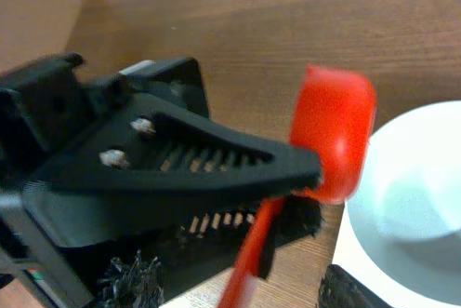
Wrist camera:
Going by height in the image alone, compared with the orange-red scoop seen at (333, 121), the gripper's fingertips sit lower.
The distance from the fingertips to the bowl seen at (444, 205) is 0.19 m.
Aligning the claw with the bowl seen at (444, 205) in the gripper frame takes 0.14 m to the right and 0.04 m down.
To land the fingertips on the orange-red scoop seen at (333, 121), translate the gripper 0.03 m to the right, 0.04 m up and 0.03 m forward.
